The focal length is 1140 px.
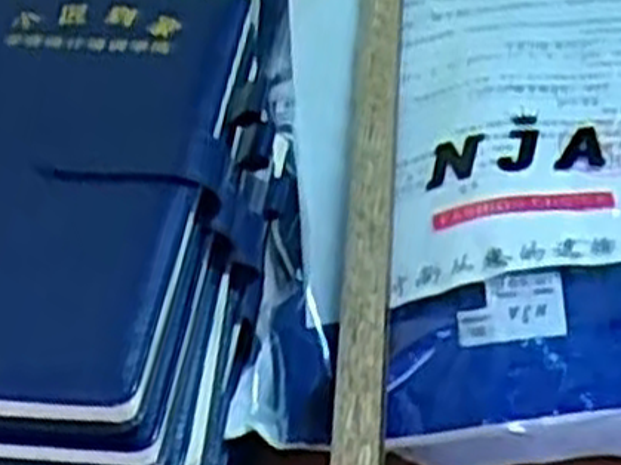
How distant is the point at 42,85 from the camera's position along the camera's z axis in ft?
1.415

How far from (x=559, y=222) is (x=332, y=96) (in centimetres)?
13.8

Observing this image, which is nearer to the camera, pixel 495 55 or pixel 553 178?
pixel 553 178

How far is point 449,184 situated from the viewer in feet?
1.606

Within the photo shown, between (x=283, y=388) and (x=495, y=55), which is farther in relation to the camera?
(x=495, y=55)

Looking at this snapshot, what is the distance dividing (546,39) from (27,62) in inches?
9.74

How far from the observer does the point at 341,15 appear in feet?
1.935

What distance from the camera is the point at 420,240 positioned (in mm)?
481

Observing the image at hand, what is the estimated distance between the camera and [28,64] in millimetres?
442

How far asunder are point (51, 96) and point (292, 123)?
148 millimetres

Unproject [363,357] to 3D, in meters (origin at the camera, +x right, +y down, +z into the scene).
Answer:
(0.021, 0.049, 0.445)

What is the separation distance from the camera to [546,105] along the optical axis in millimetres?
518

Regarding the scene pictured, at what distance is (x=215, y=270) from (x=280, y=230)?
9.1cm

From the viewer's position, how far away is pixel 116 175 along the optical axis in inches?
15.79

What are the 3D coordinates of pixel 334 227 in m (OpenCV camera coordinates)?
(0.010, -0.002, 0.487)

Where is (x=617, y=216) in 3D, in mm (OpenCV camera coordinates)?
(126, -6, 464)

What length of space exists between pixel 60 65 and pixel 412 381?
0.183 meters

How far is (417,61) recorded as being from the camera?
1.824ft

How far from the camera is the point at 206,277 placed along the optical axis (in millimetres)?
423

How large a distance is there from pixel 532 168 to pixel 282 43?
0.158 meters
